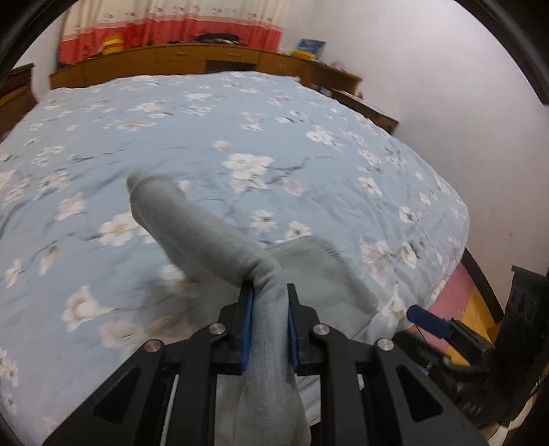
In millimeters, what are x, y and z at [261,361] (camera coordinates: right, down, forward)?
(-2, 55, 78)

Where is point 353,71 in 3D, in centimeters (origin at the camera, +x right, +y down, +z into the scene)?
(94.5, -174.4, 160.6)

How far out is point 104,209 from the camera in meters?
0.262

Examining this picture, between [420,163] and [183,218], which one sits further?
[420,163]

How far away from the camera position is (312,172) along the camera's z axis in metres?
0.443

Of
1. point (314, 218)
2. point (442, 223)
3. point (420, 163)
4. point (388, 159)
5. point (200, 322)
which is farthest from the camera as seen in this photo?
point (420, 163)

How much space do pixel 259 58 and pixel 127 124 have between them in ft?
6.847

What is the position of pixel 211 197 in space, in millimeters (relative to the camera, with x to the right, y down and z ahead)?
(-89, -61, 333)

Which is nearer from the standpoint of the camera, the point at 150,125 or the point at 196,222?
the point at 196,222

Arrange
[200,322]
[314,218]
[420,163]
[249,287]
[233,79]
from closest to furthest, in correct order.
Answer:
1. [249,287]
2. [200,322]
3. [314,218]
4. [420,163]
5. [233,79]

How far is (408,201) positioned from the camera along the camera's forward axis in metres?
0.462

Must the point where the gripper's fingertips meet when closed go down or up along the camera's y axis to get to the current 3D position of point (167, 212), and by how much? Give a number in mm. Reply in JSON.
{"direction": "up", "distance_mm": 50}

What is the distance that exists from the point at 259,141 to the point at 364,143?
42.0 centimetres

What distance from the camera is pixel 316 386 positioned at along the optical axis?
182 millimetres

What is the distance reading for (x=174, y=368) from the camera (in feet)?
0.198

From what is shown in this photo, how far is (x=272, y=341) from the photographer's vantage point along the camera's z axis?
0.083 m

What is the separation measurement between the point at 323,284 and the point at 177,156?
1.186ft

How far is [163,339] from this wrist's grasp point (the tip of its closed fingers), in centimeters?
13.5

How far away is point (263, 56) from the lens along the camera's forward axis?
5.565 feet

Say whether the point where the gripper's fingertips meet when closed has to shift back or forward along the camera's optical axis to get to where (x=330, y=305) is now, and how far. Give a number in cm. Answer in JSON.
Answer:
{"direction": "forward", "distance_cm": 9.3}

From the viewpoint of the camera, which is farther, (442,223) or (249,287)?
(442,223)

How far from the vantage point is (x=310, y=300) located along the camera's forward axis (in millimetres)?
226

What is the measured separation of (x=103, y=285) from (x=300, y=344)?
0.774ft

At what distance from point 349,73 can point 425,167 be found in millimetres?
1615

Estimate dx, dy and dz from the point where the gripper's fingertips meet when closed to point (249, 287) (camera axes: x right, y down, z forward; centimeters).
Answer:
(-0.9, -0.5, -1.5)

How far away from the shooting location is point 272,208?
341 mm

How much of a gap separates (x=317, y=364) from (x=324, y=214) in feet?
1.055
